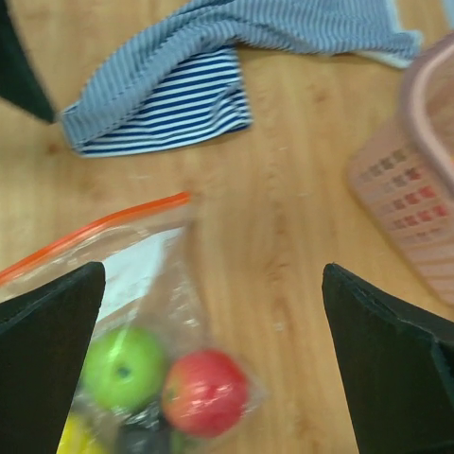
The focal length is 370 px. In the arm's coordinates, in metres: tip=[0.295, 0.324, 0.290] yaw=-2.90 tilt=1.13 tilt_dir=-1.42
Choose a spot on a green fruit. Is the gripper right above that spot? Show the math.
Green fruit: at (124, 371)
Spot straight below the gripper: (173, 301)
Error right in the picture ≈ -0.044 m
Error up in the picture ≈ -0.064 m
Picture right, in the arm's axes = (cos(yaw), sin(yaw)) = (cos(-2.90), sin(-2.90)) = (-0.971, -0.239)
Picture up, in the arm's axes = (-sin(yaw), cos(yaw)) = (0.239, -0.971)
Move = error right × picture right + error up × picture up = -0.044 × (-0.971, -0.239) + (-0.064) × (0.239, -0.971) = (0.027, 0.073) m
Goal = tip + move = (0.295, 0.324) + (0.027, 0.073) = (0.322, 0.397) m
Distance to move = √(0.027² + 0.073²) = 0.078 m
Lined up (within 0.02 m)? 0.078 ≥ 0.02, so no
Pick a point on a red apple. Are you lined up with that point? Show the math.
Red apple: at (206, 392)
Spot straight below the gripper: (173, 301)
Error right in the picture ≈ 0.029 m
Error up in the picture ≈ -0.082 m
Picture right, in the arm's axes = (cos(yaw), sin(yaw)) = (cos(-2.90), sin(-2.90)) = (-0.971, -0.239)
Picture up, in the arm's axes = (-sin(yaw), cos(yaw)) = (0.239, -0.971)
Move = error right × picture right + error up × picture up = 0.029 × (-0.971, -0.239) + (-0.082) × (0.239, -0.971) = (-0.048, 0.073) m
Goal = tip + move = (0.295, 0.324) + (-0.048, 0.073) = (0.247, 0.397) m
Distance to move = √((-0.048)² + 0.073²) = 0.087 m
Lined up (within 0.02 m)? 0.087 ≥ 0.02, so no
